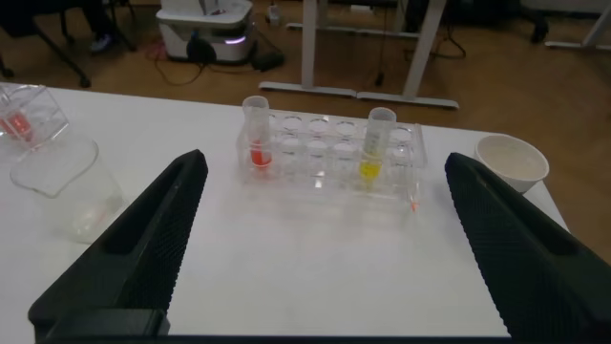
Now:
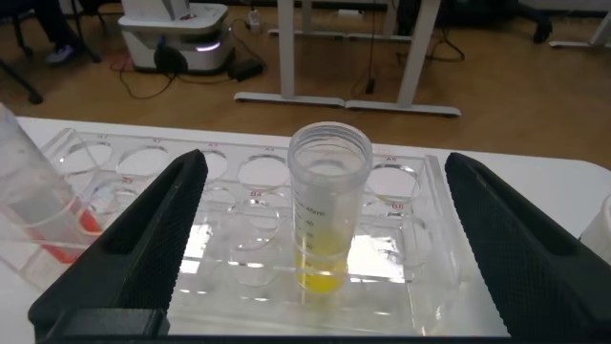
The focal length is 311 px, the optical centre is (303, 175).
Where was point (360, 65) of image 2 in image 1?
[370, 60]
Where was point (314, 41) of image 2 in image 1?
[329, 36]
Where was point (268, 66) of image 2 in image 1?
[287, 58]
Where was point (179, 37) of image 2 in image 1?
[210, 31]
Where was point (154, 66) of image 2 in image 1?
[186, 56]
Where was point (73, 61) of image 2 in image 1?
[111, 49]
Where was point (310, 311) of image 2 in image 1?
[362, 194]
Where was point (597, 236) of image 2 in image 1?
[476, 153]
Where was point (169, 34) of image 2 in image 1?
[201, 28]
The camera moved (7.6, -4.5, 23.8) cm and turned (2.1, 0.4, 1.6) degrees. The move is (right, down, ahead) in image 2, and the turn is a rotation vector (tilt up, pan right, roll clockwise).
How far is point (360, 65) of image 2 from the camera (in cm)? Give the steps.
Match in image 1: (370, 60)
Lens distortion: small
Corrected for the turn = (370, 60) rotated by (-2.1, -0.4, -1.6) degrees = (364, 71)
Parallax in y = 71 - 65 = 6 px, too small to triangulate
Depth by eye: about 200.1 cm
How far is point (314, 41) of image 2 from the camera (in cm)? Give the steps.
Match in image 1: (329, 36)
Lens distortion: small
Corrected for the turn = (329, 36) rotated by (-2.1, -0.4, -1.6) degrees = (323, 49)
Parallax in x = 323 - 314 = 9 px, too small to triangulate
Depth by eye: about 225.4 cm
